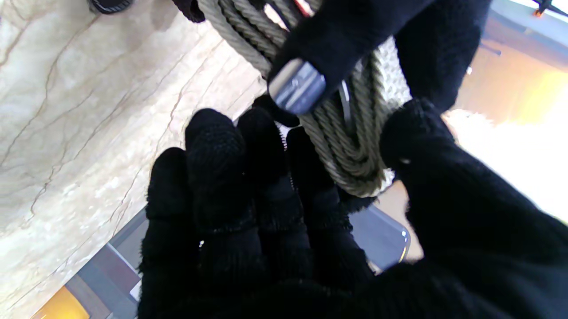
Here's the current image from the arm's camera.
What is the distance between the camera and pixel x=149, y=151 in mm? 327 millimetres
What is the distance between the camera and pixel x=236, y=153 in mm? 77 millimetres
What is the distance between the camera and pixel x=24, y=109 in mm? 171 millimetres
What is the distance between the camera and pixel x=378, y=114 in mm? 88 millimetres
What is the distance between the camera and pixel x=65, y=99 in mm? 191 millimetres
What is the distance between the camera and pixel x=229, y=269 in mm? 73 millimetres
